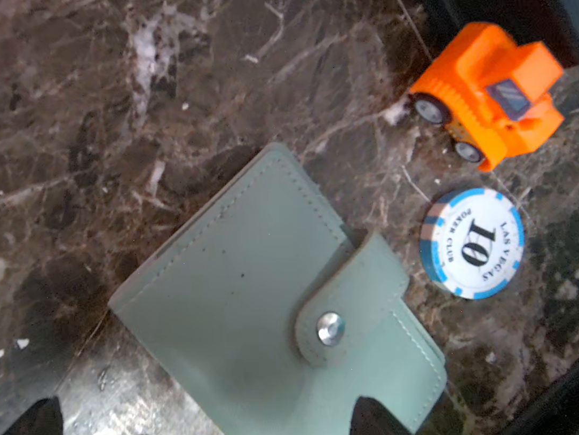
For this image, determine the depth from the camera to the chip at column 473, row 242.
15.8 cm
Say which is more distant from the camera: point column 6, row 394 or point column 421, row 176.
point column 421, row 176
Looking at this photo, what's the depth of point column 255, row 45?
12.9 cm
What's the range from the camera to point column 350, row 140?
14.5 cm
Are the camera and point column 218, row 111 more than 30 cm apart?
no
